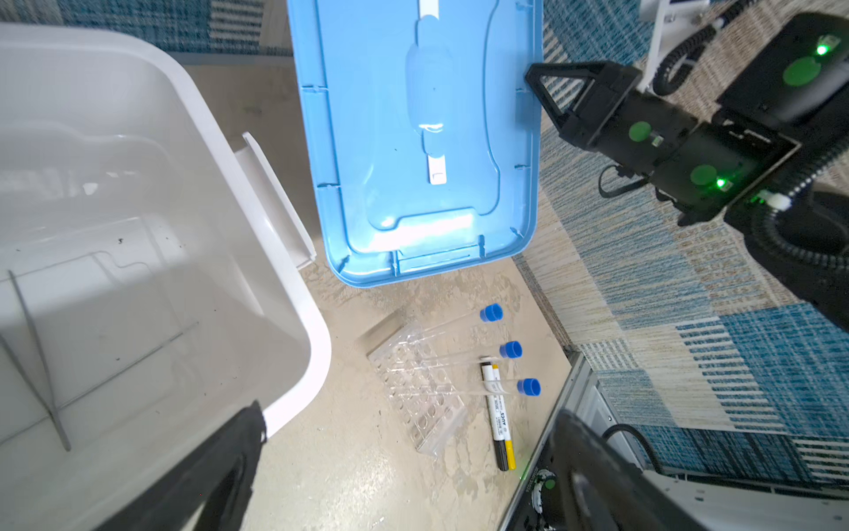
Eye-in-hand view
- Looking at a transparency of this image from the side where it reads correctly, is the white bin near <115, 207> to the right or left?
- left
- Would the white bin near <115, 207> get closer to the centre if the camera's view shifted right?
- no
